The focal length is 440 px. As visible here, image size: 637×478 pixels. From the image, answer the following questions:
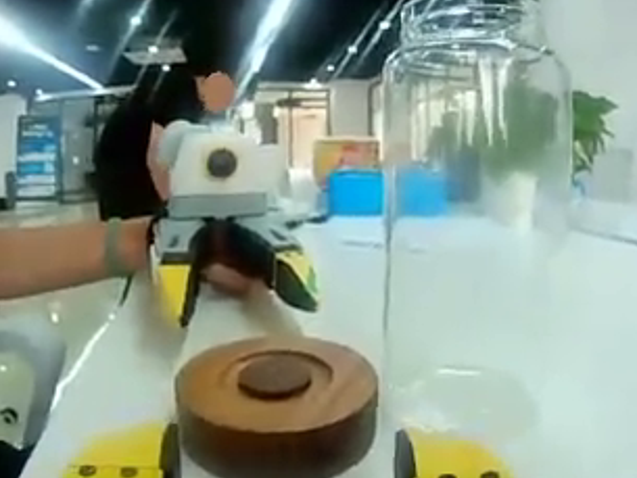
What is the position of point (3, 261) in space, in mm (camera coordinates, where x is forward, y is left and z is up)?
(364, 314, -27)

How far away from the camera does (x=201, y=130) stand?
0.982 feet

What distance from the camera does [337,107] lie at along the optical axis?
5.406 meters

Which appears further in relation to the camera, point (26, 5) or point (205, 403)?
point (26, 5)

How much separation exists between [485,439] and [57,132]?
5.961 metres

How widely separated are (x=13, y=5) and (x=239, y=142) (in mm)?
5108

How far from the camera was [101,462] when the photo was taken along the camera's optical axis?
0.080 metres

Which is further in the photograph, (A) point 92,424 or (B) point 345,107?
(B) point 345,107

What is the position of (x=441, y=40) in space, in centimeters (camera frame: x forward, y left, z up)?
(14.2, -4.4, 6.9)

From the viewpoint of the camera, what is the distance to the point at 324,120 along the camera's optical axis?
542.9 cm

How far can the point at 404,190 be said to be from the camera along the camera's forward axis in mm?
160

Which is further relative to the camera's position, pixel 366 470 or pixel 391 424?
pixel 391 424

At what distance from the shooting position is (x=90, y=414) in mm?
162

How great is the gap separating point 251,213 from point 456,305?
0.644ft

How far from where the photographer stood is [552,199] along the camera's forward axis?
0.457ft

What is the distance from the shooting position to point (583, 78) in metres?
2.802

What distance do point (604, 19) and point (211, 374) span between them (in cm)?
359.7
